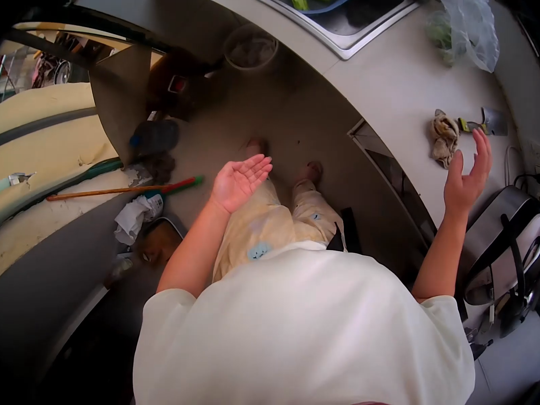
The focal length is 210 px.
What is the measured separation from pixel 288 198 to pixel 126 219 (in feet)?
3.23

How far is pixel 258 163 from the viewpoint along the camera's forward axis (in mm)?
433

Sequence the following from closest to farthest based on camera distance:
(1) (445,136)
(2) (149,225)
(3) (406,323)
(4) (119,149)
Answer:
(3) (406,323) < (1) (445,136) < (4) (119,149) < (2) (149,225)

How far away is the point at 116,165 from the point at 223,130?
70.2 cm

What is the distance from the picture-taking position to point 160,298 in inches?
9.73

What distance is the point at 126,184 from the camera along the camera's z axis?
106.7cm

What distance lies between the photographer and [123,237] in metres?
1.02

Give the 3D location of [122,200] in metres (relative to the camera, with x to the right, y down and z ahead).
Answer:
(-0.854, -0.018, 0.980)

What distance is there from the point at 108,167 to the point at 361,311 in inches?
52.76

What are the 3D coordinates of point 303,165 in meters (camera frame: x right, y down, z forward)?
(0.192, -0.215, 1.167)

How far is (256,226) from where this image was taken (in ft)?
1.51

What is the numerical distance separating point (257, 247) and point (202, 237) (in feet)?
0.35

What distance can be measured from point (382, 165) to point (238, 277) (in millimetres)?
1107

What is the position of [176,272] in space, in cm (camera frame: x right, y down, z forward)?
(-16.0, 11.8, 31.6)

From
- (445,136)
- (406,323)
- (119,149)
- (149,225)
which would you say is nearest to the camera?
(406,323)

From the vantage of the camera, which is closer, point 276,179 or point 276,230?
point 276,230

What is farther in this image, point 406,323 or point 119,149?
point 119,149

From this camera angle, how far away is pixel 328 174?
1.17 m

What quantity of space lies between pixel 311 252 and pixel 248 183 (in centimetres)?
23.2

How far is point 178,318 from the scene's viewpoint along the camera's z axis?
7.45 inches

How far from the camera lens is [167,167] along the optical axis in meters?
1.25

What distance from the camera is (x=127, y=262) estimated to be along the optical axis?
152.9cm

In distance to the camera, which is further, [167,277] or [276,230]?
[276,230]
